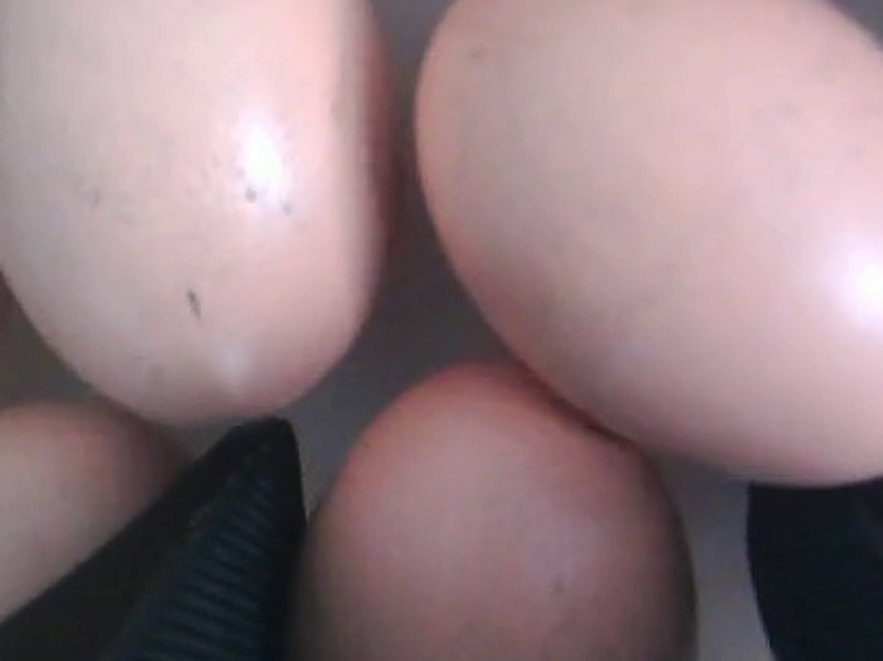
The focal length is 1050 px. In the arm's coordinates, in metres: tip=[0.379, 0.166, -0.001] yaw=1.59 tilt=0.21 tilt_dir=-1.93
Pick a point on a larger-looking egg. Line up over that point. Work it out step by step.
Larger-looking egg: pixel (708, 206)
Going straight down, the gripper lands at: (525, 490)
Offset right in the image ≈ 0.017 m
Offset up in the image ≈ 0.044 m
Image right, in the arm's axes = (cos(yaw), sin(yaw)) = (cos(1.59), sin(1.59)) = (-0.019, 1.000)
Image up, in the arm's axes = (-sin(yaw), cos(yaw)) = (-1.000, -0.019)
Move = offset right · image right + offset up · image up = 0.017 · (-0.019, 1.000) + 0.044 · (-1.000, -0.019) = (-0.044, 0.016) m
New position = tip + move = (0.379, 0.166) + (-0.044, 0.016) = (0.335, 0.182) m
Distance to move = √((-0.044)² + 0.016²) = 0.047 m
Already lined up (within 0.02 m)? 0.047 ≥ 0.02, so no
